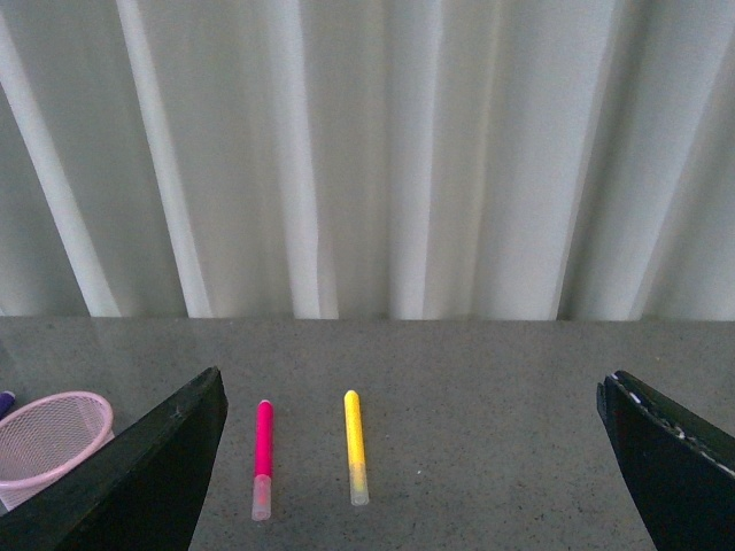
Query: Vertically, in the gripper's view, how far is the pink pen at pixel <263, 454> from the jaws' center line? Use centimeters. No need to be exact. Format: JSON Positive means down.
Result: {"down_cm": 29}
Query: Shift needed to aim at the cup at pixel <52, 442>, excluding any forward motion? Use centimeters. No need to be exact. Format: JSON Count right and down as positive.
Result: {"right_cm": -28, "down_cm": 24}
Query: Relative to my fingertips, how far to the side is the pink pen at pixel <263, 454>? Use centimeters. No need to be exact. Format: JSON Count right as positive.
Result: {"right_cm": -11}
Query: Tool tip moves 10 cm along its heading. Still short of the cup at pixel <52, 442> afterwards? Format: JSON
Result: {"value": true}
